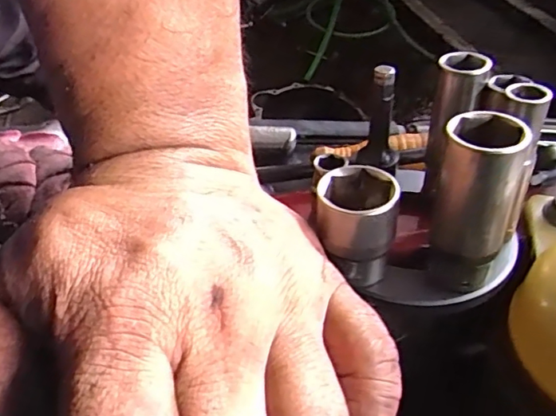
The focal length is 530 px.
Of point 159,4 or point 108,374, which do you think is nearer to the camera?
point 108,374

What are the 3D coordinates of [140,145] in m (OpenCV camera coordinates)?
(-0.044, -0.020, 0.167)

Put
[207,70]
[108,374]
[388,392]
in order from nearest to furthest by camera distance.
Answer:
[108,374] → [388,392] → [207,70]

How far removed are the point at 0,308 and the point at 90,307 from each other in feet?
0.119

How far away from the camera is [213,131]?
0.590ft

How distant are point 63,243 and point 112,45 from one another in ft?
0.198

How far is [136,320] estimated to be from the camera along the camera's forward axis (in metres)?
0.126

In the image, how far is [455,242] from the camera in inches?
7.26

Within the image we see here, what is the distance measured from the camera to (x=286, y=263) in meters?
0.157

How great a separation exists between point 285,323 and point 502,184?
0.080 meters

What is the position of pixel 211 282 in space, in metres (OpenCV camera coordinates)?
(-0.017, 0.019, 0.138)

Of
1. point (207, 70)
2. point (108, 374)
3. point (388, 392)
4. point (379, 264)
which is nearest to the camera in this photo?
point (108, 374)

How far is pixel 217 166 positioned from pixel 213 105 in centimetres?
2.1

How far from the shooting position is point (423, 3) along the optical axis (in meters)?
2.313

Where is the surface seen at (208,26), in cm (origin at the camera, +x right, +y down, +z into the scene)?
(-2.2, -5.8, 16.7)

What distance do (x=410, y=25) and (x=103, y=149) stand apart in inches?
96.94

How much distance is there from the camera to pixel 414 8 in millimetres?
2372

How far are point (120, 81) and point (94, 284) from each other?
6.4 centimetres

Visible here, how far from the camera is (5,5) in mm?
677

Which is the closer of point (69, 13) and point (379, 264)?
point (69, 13)

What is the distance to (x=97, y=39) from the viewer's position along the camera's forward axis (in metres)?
0.155

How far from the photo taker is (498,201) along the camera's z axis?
16.9cm
